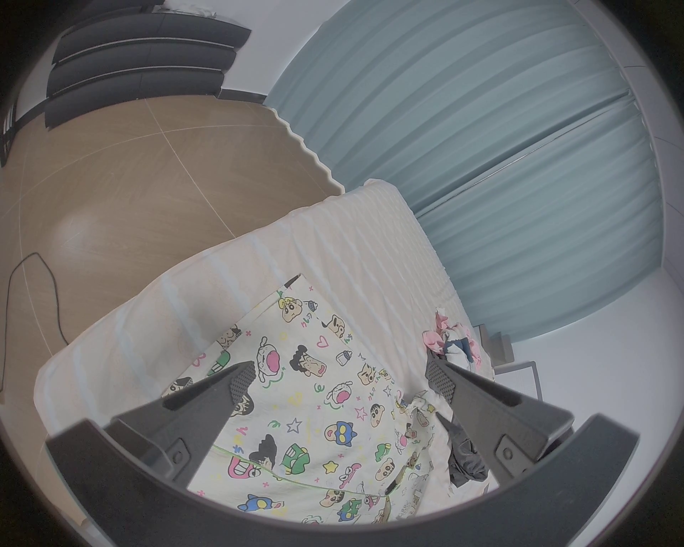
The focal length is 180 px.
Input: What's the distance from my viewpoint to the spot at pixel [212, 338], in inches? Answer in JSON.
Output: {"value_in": 7.4}
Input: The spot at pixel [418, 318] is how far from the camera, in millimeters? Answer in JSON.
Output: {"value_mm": 590}
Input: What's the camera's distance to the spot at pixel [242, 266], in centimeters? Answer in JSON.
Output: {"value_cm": 25.9}
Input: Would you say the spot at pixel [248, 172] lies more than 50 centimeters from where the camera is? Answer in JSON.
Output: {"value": true}
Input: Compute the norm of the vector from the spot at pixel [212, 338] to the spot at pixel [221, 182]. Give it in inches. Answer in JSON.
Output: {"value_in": 33.5}
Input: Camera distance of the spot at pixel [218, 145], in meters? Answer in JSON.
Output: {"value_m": 0.779}
